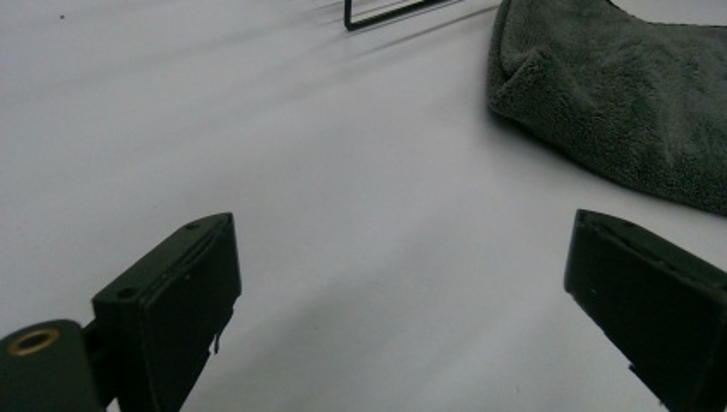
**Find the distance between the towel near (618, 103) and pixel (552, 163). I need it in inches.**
1.7

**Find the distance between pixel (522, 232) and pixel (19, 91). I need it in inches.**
9.9

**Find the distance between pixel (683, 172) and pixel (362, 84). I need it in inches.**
6.6

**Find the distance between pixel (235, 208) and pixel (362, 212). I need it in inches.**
2.1

